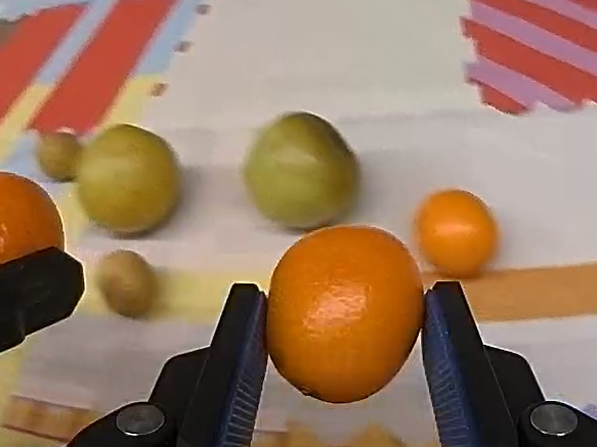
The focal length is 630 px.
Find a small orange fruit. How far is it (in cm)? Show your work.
Position in the image: (343, 297)
Edge pixels: (345, 225), (345, 402)
Size in the image = 402 - 225 = 177 px
True size: about 3.3 cm
Distance from the camera = focal length * true size / size in the image = 630 * 3.3 / 177 = 11.7 cm
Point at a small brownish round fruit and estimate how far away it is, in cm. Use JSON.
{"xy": [127, 283], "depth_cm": 24.1}
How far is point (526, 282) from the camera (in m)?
0.24
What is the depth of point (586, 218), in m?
0.26
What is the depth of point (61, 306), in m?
0.14
